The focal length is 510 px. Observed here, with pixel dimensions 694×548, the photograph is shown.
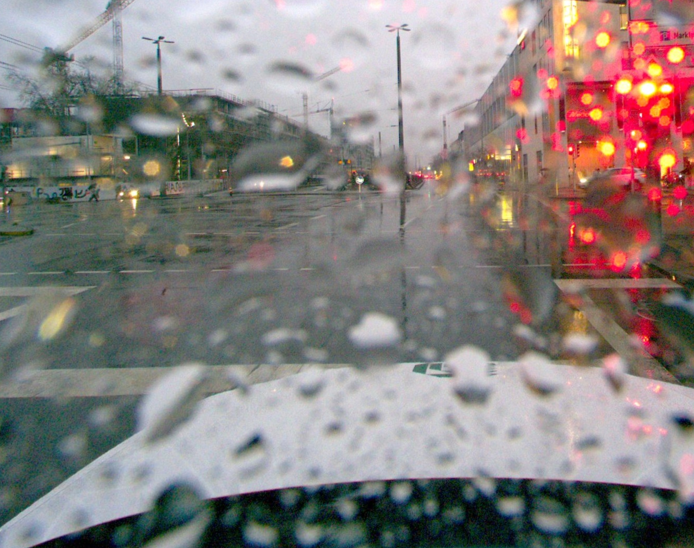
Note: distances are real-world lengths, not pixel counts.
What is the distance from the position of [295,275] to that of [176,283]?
1.60m

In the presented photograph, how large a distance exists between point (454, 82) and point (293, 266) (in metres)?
49.7

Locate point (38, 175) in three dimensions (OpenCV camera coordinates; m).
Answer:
(-39.55, -13.53, 74.86)

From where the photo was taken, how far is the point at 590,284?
6.35 meters

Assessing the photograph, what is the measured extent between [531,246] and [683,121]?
67.2 ft

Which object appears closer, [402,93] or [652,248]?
[652,248]

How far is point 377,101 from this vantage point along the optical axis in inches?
1499

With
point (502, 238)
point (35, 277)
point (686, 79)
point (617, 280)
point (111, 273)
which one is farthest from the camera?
point (502, 238)

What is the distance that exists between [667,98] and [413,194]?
2570cm

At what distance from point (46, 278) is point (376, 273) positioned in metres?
4.38

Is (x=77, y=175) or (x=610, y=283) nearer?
(x=610, y=283)

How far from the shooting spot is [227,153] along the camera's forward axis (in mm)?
61117

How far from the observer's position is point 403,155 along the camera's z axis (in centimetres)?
4475

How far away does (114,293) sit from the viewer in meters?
7.41

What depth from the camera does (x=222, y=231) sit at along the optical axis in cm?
1409

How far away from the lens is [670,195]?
21.0m

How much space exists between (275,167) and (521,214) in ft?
125

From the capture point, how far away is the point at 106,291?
24.6 ft

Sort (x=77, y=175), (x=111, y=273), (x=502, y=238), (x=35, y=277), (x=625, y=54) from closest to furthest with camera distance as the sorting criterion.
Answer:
(x=35, y=277)
(x=111, y=273)
(x=625, y=54)
(x=502, y=238)
(x=77, y=175)

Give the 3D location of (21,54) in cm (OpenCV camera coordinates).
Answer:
(-707, -487, 1215)

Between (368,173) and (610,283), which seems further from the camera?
(368,173)

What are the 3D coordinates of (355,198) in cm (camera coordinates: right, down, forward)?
(87, -581, 3984)

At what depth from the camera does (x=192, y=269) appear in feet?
29.0
